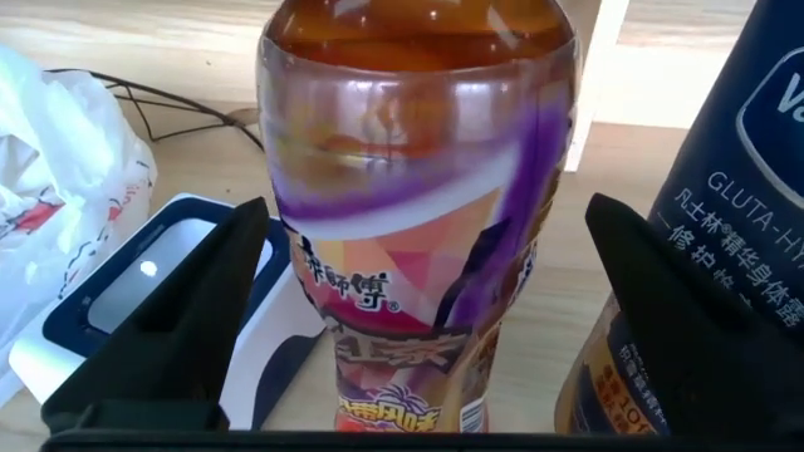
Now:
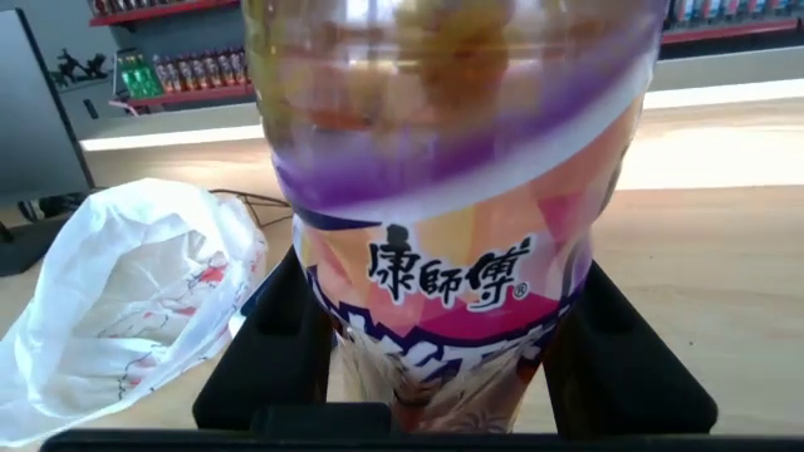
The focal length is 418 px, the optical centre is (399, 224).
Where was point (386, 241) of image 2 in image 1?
moved
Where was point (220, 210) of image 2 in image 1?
[47, 91]
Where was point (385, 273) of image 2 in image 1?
moved
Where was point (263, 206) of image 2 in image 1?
[162, 108]
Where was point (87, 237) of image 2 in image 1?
out of view
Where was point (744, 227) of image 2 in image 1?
out of view
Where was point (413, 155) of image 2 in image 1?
moved
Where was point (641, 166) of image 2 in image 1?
hidden
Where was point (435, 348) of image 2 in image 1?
moved
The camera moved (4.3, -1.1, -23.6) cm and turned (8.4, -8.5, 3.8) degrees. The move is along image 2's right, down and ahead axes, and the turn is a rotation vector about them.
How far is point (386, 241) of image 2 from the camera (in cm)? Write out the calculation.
Same point in image 1: it moved, so can't triangulate
Depth by eye: about 6.7 cm
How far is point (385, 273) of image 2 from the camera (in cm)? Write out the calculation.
Same point in image 1: it moved, so can't triangulate
Depth by eye: about 6.9 cm
